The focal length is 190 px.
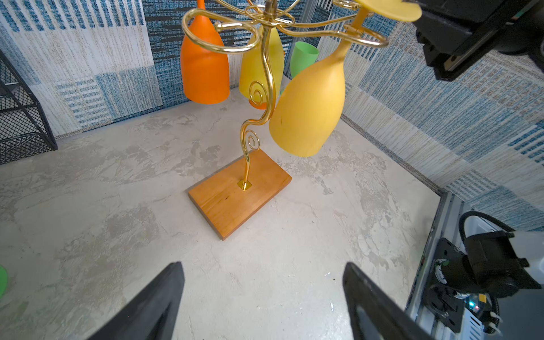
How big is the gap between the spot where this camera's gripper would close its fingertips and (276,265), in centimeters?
30.7

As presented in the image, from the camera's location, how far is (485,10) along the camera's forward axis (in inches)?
5.43

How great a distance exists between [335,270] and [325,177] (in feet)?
0.742

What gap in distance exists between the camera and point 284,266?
0.372 m

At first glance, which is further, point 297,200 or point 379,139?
point 379,139

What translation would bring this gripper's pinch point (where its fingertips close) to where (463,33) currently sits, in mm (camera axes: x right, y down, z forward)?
(164, -149, 59)

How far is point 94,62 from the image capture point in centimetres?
40.5

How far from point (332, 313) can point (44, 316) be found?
0.440 metres

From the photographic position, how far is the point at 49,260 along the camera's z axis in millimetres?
299

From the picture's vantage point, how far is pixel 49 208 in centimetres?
34.0

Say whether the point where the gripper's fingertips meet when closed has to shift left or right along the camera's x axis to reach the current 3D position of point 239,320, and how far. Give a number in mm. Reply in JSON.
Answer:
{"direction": "left", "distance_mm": 33}

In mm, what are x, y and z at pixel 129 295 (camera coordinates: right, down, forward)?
(-204, 191, 296)

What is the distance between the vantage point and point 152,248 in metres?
0.339

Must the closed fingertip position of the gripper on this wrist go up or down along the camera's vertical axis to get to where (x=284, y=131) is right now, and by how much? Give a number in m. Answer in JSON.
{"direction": "up", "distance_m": 0.089}

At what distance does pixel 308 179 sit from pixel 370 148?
0.310m

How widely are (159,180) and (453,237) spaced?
0.762 metres

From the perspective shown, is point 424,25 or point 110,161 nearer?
point 424,25

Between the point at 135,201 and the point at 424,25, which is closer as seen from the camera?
the point at 424,25

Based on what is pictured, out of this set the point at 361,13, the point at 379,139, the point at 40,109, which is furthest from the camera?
the point at 379,139

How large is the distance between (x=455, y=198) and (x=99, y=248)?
942 mm

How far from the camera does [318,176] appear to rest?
0.531m

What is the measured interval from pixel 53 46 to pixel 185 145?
0.930 ft

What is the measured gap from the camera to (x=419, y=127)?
0.614 m

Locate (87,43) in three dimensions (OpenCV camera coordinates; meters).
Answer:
(-0.347, -0.226, 0.380)

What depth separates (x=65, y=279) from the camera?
0.290 meters

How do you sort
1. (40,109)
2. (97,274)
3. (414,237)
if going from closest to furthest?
(97,274) < (40,109) < (414,237)

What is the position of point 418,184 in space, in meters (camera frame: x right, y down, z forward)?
(0.508, 0.060, 0.612)
